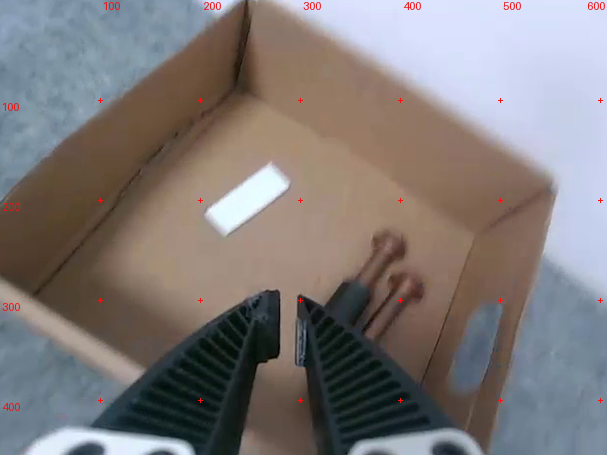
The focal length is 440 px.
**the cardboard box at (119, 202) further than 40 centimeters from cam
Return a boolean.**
false

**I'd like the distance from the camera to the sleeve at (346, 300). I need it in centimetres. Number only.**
22.3

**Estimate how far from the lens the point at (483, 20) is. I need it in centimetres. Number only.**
21.7

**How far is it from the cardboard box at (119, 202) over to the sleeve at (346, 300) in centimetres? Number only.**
12.4

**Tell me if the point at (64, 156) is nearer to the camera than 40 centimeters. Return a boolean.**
true

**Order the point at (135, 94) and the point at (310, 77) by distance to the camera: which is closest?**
point at (135, 94)

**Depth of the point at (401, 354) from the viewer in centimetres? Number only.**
23.5

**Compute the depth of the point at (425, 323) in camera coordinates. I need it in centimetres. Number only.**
24.7

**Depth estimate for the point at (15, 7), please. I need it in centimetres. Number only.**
25.9

